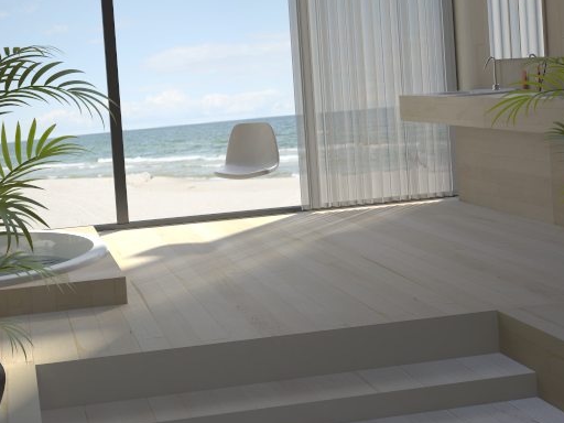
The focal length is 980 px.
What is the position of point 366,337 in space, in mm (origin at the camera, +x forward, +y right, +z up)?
(3928, 321, -485)

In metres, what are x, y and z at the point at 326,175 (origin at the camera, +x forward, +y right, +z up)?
(6.84, 0.30, 0.25)

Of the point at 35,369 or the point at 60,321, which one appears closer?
the point at 35,369

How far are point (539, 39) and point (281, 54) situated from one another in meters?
11.1

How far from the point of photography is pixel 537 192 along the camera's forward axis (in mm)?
6054

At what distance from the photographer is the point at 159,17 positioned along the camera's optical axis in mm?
16562

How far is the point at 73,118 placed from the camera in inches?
648

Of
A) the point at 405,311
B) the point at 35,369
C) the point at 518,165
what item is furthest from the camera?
the point at 518,165

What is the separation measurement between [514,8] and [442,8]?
0.82m

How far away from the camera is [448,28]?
6.97 meters

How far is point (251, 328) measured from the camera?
3951 millimetres

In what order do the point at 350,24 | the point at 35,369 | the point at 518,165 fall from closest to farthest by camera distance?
the point at 35,369, the point at 518,165, the point at 350,24

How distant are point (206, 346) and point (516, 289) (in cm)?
146

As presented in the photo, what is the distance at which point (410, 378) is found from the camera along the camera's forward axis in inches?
150

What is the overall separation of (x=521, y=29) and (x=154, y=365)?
3.61 meters

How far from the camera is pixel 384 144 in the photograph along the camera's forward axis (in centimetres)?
694

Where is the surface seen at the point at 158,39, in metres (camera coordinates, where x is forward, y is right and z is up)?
(16.60, -2.13, 2.98)

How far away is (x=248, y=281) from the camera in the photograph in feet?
15.8

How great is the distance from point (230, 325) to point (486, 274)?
135 cm

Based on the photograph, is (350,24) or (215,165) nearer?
(350,24)

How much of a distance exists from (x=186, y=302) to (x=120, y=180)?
231 cm

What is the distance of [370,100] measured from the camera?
6.90 meters

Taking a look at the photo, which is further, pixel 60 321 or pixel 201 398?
pixel 60 321
